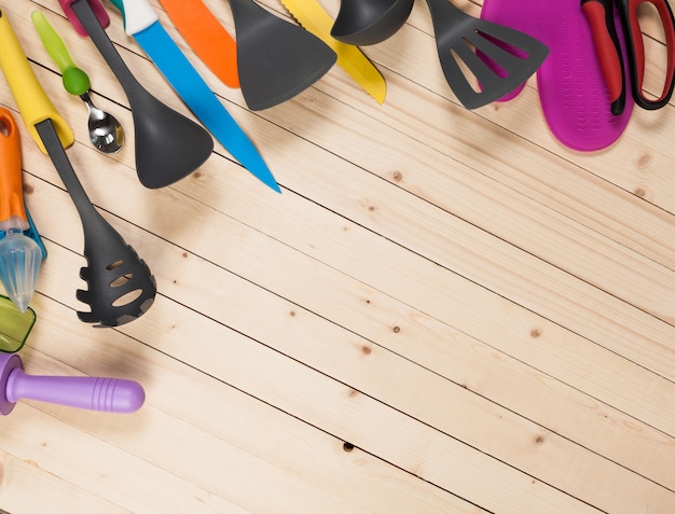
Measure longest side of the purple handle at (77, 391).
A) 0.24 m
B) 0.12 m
B) 0.12 m
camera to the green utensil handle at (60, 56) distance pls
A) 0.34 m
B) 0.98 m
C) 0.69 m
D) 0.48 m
B) 0.98 m
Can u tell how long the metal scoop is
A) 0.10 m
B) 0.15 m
B) 0.15 m
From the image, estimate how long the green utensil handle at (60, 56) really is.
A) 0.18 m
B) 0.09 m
B) 0.09 m
